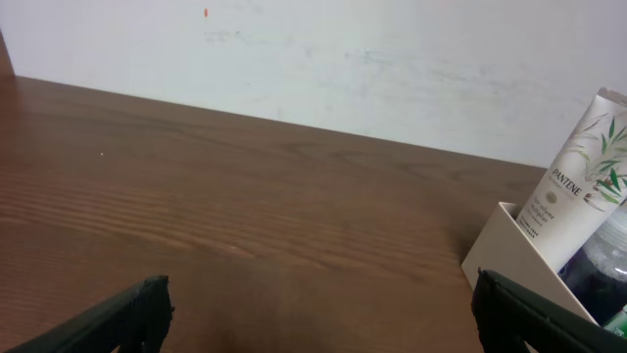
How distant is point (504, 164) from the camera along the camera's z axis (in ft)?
2.054

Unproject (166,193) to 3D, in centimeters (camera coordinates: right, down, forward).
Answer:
(-17.8, 1.9, 37.5)

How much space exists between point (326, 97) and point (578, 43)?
423 mm

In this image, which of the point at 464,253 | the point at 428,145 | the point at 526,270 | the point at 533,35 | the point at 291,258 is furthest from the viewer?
the point at 428,145

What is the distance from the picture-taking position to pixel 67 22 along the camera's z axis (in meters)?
0.524

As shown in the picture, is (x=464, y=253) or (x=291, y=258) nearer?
(x=291, y=258)

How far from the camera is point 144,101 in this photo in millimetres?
580

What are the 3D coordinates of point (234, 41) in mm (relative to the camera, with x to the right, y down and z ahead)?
(-139, -228, 534)

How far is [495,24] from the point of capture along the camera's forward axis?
19.90 inches

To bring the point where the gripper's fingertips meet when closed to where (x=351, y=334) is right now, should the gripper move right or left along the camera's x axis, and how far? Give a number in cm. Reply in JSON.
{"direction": "right", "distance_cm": 3.0}

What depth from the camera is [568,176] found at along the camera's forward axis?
246 millimetres

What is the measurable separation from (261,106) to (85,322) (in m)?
0.554

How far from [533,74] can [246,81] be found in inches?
19.76

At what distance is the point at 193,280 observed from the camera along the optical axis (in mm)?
282

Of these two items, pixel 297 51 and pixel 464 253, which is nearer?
pixel 464 253

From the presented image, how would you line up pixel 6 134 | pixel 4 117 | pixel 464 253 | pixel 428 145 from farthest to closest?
pixel 428 145 → pixel 4 117 → pixel 6 134 → pixel 464 253

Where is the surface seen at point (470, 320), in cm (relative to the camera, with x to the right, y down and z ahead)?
(14.5, 13.5, 29.9)

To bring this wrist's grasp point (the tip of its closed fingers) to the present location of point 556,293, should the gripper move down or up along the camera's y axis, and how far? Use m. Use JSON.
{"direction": "down", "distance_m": 0.050}

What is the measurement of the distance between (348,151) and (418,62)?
0.194 m

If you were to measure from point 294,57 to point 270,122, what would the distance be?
12.5cm

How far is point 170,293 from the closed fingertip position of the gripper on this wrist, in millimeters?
221

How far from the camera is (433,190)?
0.492 metres

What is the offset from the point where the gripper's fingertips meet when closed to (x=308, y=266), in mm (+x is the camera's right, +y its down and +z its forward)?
(-8, 55, 225)

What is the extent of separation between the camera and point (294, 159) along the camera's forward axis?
1.630ft

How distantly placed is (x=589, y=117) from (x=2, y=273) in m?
0.482

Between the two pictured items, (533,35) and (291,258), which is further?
(533,35)

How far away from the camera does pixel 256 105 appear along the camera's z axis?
0.593 meters
